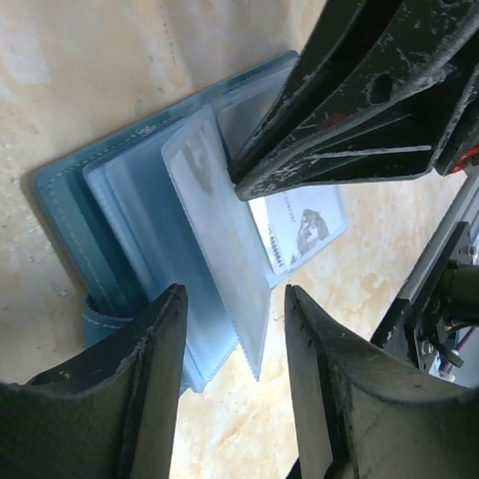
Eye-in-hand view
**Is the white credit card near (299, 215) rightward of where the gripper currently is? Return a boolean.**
true

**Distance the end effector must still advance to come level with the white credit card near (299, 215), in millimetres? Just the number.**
70

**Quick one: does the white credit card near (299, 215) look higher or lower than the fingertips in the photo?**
higher

